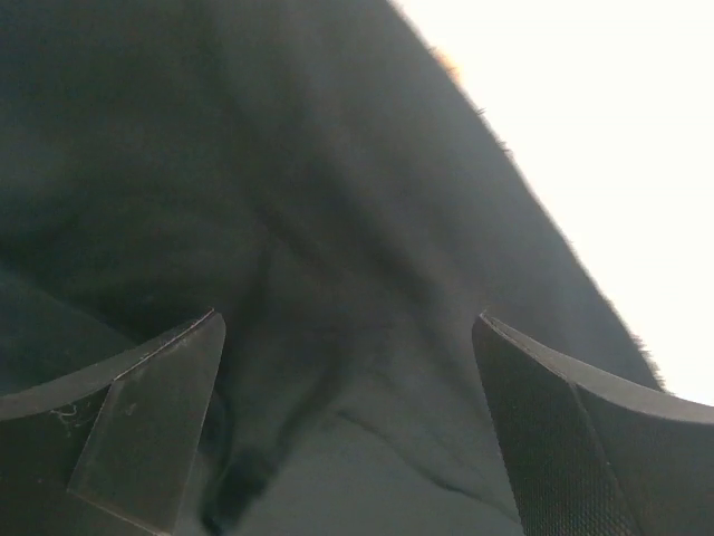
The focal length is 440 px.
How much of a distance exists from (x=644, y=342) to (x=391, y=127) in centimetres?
21.0

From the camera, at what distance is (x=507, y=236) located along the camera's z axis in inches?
7.84

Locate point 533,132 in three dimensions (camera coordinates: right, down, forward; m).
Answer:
(0.081, -0.061, 0.189)

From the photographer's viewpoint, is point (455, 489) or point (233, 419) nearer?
point (233, 419)

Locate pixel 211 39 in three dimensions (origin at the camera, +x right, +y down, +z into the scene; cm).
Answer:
(-4.4, -7.4, 13.9)

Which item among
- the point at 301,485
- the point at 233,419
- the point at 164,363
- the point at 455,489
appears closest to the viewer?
the point at 164,363

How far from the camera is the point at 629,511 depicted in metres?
0.068

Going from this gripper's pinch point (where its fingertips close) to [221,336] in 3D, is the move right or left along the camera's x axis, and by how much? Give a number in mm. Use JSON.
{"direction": "left", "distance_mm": 43}

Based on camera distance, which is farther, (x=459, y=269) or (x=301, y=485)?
(x=301, y=485)

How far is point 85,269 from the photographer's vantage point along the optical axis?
0.488 feet

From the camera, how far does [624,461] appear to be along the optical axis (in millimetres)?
67

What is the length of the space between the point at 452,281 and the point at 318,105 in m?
0.096

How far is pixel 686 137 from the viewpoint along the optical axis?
0.212 meters

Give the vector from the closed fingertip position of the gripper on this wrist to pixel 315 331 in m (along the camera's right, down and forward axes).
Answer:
(-0.013, 0.008, 0.042)

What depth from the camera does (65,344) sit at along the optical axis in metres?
0.151

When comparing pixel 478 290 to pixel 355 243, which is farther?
pixel 478 290

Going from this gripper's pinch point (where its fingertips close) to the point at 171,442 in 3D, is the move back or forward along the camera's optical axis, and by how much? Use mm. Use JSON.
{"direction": "back", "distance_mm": 40}

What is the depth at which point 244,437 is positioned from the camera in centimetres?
19.9

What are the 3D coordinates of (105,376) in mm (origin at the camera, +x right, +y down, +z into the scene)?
(-50, 22, 90)

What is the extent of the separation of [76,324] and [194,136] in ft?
0.257

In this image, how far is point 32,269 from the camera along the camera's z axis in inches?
5.66

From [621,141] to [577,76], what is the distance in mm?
42

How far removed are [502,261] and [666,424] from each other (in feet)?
0.488

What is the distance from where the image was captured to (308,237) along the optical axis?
17.3 cm

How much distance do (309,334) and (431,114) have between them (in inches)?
4.07

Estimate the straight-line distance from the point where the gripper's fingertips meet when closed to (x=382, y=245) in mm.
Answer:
46

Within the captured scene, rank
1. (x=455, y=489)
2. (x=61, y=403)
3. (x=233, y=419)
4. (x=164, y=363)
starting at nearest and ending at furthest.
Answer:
(x=61, y=403) < (x=164, y=363) < (x=233, y=419) < (x=455, y=489)
